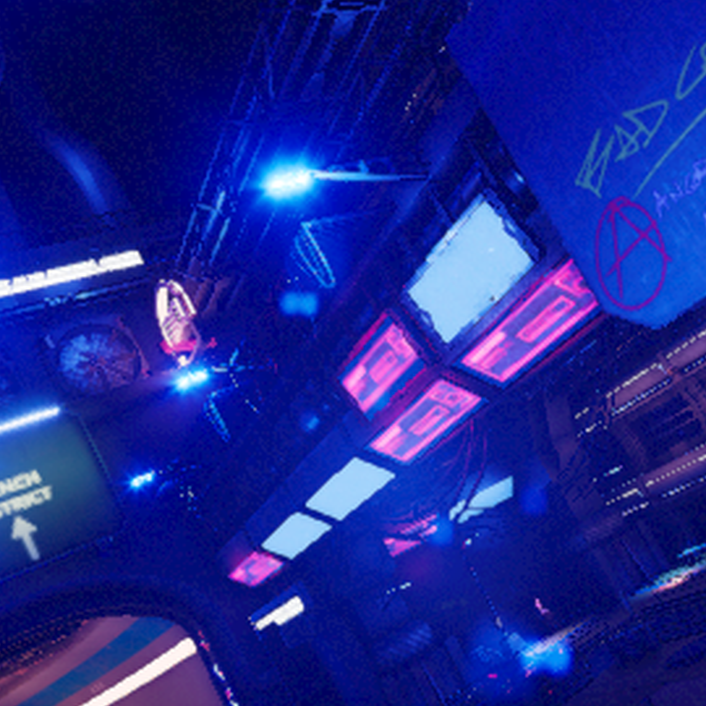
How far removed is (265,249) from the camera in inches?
1645

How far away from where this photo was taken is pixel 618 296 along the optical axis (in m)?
13.3

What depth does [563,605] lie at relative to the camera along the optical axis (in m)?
40.9

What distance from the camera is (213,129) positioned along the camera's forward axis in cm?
5303

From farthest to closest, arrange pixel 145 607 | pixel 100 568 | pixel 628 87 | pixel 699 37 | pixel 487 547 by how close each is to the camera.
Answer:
pixel 487 547, pixel 145 607, pixel 100 568, pixel 628 87, pixel 699 37

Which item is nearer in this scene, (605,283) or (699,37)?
(699,37)

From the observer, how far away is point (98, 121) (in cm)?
6152

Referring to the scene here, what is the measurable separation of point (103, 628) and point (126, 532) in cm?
995

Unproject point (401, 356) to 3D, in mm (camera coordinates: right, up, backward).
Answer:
(1122, -197, -18592)

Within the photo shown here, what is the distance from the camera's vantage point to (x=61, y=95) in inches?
2417

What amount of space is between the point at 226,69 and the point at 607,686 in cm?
4859

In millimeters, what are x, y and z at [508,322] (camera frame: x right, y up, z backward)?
(3078, 492, -16342)

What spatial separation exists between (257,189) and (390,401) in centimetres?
1626

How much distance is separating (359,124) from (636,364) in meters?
17.0

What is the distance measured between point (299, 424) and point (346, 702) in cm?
1345

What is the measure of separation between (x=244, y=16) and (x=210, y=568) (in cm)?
3712

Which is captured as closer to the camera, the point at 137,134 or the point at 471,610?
the point at 471,610

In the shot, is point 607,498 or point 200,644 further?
point 607,498

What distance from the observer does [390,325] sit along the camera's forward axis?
18.4 metres

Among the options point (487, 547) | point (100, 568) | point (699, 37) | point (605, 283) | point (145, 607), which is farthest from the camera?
point (487, 547)

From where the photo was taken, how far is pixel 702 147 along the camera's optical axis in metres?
11.5

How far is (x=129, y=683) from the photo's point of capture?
46.8 metres

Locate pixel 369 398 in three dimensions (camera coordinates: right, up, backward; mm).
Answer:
(464, -1218, -20193)
